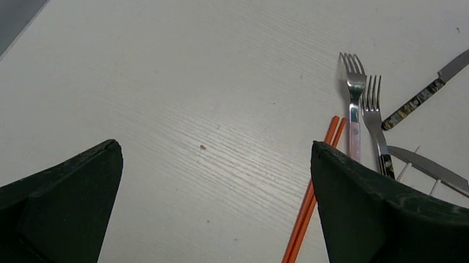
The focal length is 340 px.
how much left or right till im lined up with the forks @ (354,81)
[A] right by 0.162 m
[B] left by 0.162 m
[A]
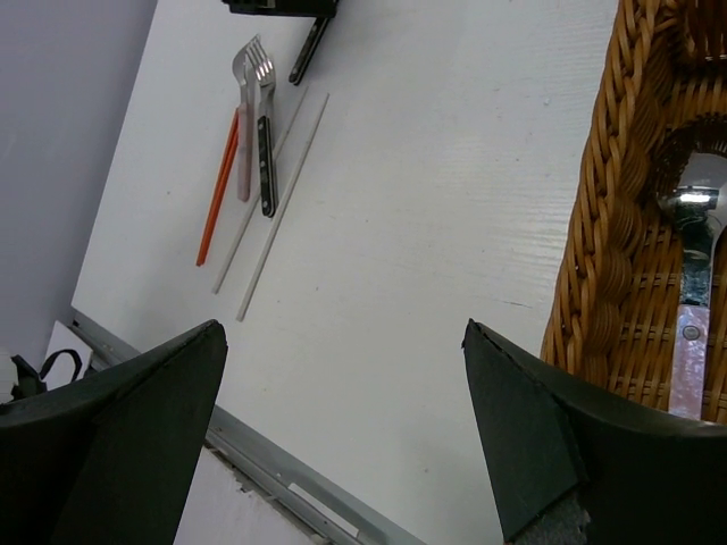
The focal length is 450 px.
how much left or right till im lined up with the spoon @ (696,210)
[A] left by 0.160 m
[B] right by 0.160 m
[B]
